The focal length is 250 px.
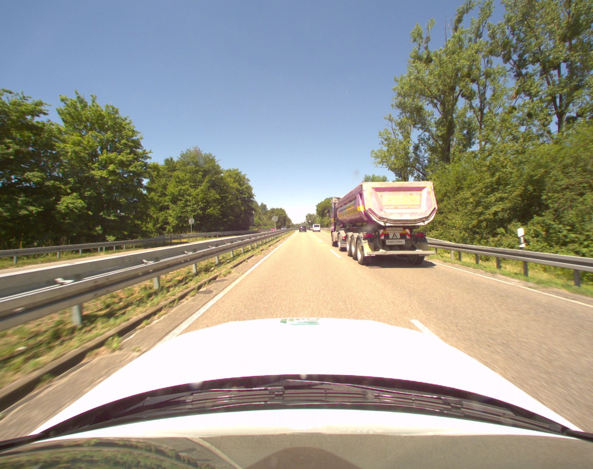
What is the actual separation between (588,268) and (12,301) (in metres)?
9.97

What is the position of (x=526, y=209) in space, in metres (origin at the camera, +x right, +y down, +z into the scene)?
(10.41, -1.15, 11.11)

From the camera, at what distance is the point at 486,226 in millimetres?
12426

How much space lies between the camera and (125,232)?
1993 cm

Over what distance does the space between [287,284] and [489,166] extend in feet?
38.1

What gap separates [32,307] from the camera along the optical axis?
2.88 meters

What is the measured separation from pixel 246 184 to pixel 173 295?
5922 centimetres

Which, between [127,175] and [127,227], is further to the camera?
[127,175]

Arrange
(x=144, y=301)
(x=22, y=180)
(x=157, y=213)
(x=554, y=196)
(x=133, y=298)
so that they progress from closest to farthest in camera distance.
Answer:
(x=144, y=301) → (x=133, y=298) → (x=554, y=196) → (x=22, y=180) → (x=157, y=213)

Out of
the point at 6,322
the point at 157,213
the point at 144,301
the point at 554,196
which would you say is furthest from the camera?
the point at 157,213

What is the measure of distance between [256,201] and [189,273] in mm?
53084

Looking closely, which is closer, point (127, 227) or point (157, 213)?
point (127, 227)

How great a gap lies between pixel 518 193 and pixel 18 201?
2744 cm

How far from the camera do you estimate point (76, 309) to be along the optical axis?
3761mm

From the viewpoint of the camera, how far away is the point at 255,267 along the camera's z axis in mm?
9283

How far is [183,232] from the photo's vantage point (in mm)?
37257

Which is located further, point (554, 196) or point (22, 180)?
point (22, 180)

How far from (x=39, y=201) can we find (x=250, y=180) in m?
48.4

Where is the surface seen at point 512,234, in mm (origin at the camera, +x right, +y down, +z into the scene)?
(9349, 4, 10640)

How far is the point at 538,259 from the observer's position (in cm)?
673

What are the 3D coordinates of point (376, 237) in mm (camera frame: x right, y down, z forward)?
(2675, 79, 8260)

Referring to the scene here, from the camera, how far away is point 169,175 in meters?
36.8

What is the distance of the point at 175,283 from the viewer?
6432mm
